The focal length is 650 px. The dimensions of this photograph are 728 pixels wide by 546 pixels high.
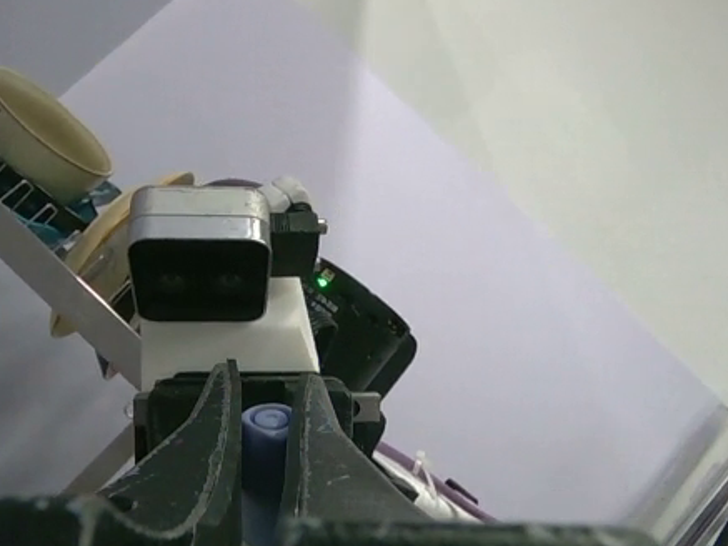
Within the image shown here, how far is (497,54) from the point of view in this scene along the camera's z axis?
1070mm

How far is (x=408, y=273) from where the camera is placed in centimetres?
93.0

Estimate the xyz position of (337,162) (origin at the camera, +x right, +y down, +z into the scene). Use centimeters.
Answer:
(-4.1, -16.0, 96.0)

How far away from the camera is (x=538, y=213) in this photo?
99.8 centimetres

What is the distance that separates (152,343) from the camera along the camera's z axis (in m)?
0.203

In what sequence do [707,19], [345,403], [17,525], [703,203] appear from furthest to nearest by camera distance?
[707,19], [703,203], [345,403], [17,525]

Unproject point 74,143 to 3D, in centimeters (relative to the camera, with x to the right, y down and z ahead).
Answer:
(-30.0, -13.4, 65.8)

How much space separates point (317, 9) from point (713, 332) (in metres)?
0.770

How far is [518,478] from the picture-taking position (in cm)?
87.0

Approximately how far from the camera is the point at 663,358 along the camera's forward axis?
95.3 centimetres

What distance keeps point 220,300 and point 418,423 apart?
0.709 m

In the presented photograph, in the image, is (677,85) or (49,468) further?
(677,85)

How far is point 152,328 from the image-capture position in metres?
0.203

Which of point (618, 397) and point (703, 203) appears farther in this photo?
point (703, 203)

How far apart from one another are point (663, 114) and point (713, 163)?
4.24 inches

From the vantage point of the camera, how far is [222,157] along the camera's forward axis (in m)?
0.940

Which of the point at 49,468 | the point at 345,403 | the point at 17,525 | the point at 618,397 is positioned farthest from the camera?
the point at 618,397

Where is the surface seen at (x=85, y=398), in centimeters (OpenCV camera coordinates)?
(-36.1, 16.3, 81.0)

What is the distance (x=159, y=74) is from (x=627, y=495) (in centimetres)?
89.2

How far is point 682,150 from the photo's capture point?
1057 millimetres

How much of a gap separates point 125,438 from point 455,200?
2.059 ft

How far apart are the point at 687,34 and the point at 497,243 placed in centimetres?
50.3

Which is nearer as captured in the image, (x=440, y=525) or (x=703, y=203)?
(x=440, y=525)
